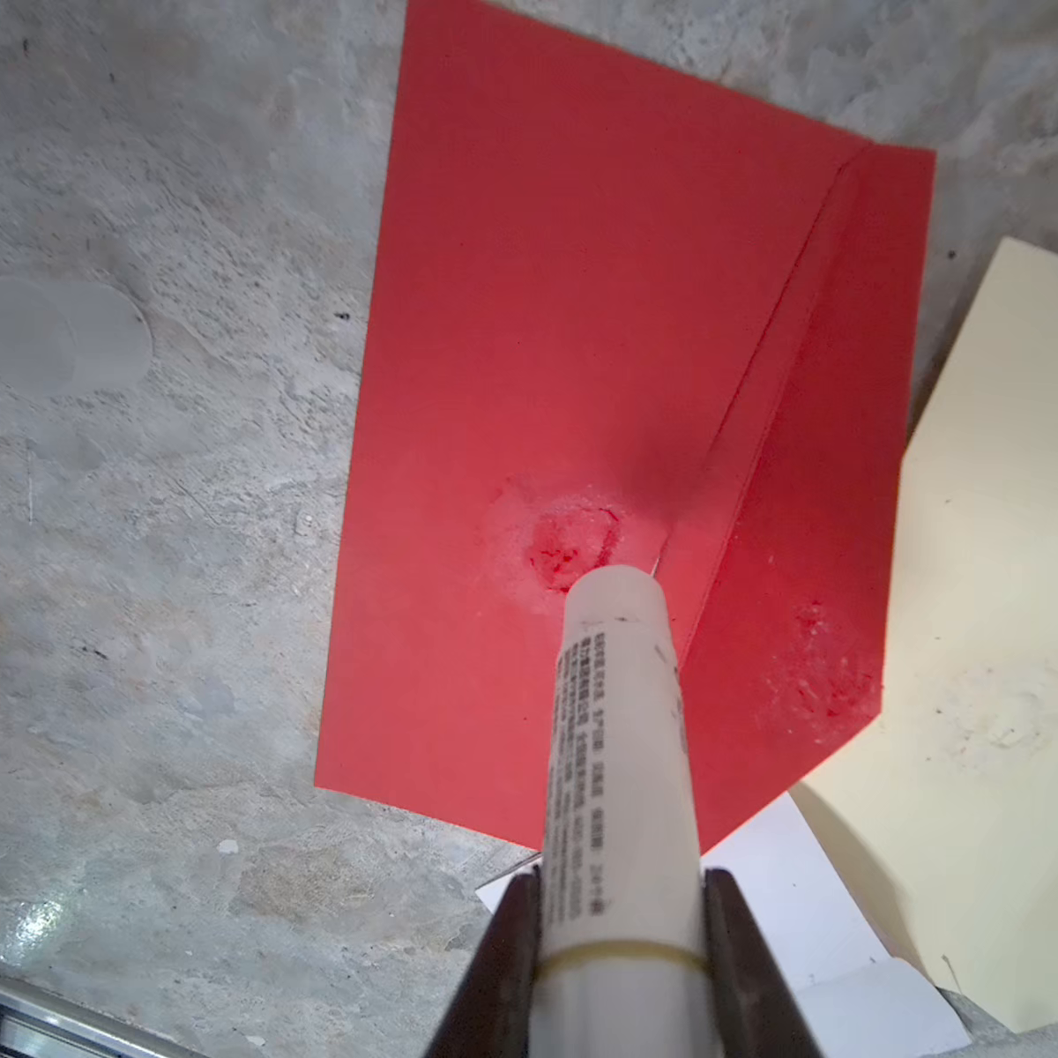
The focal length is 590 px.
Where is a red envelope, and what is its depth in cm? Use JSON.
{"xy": [644, 299], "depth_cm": 15.1}
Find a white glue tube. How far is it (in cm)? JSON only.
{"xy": [621, 1001], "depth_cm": 6.8}
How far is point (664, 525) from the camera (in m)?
0.171
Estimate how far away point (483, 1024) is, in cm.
6.3
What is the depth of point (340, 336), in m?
0.162
